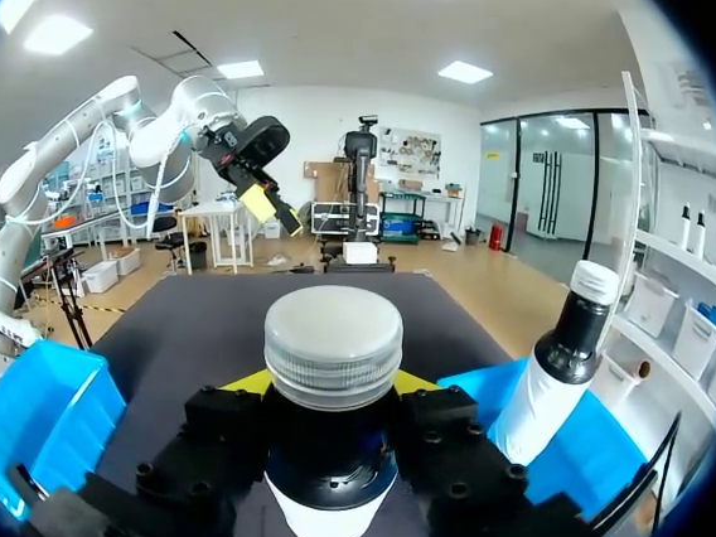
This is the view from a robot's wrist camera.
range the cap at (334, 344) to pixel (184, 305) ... 0.49 m
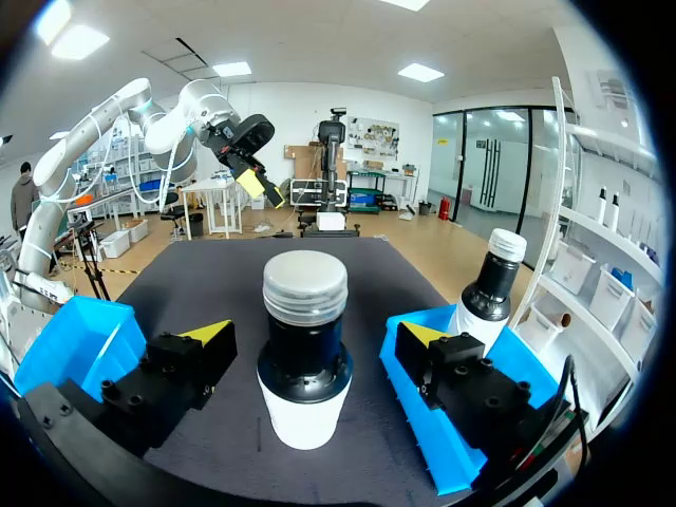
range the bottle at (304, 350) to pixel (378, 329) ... 0.26 m
